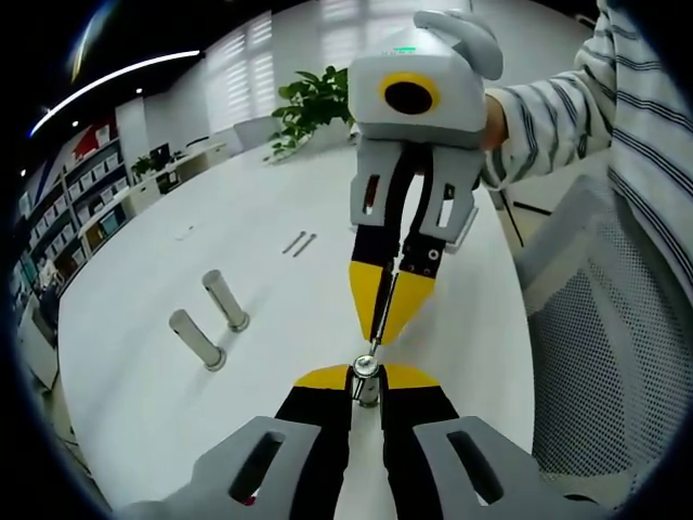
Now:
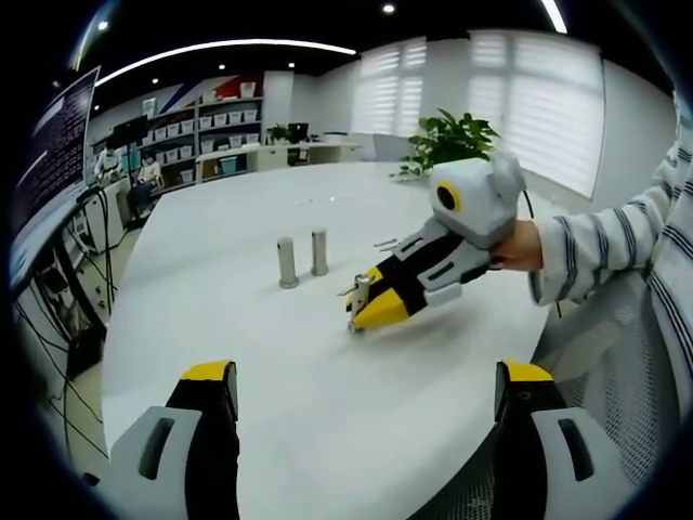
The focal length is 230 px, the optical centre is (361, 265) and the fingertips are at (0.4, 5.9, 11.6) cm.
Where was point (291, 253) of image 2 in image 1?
[194, 327]
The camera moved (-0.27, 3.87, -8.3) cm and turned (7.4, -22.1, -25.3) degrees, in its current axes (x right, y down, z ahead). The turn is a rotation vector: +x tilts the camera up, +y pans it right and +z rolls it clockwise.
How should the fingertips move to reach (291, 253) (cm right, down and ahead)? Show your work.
Same point in image 1: (194, 327)
Lens distortion: noticeable, but triangulation still works here
Without the rotation = (194, 327) rotated by (-7.4, 22.1, 25.3) degrees = (286, 296)
Disparity in y = 296 - 253 = 43 px
Pixels from centre = 296 - 265 = 31 px
Depth = (focal length · move down - pixels from centre · move ahead) / disparity = (230 · 3.87 - 31 · (-8.3)) / 43 = (890.1 - (-257.3)) / 43 = 1147.4 / 43 = 26.7 cm
Right of the camera ≈ -8.4 cm
Down from the camera ≈ -1.4 cm
From the fingertips = (right, down, depth) - fingertips = (-8.4, -1.4, 26.7) - (0.4, 5.9, 11.6) = (-8.8, -7.3, 15.1) cm
Between the fingers? no
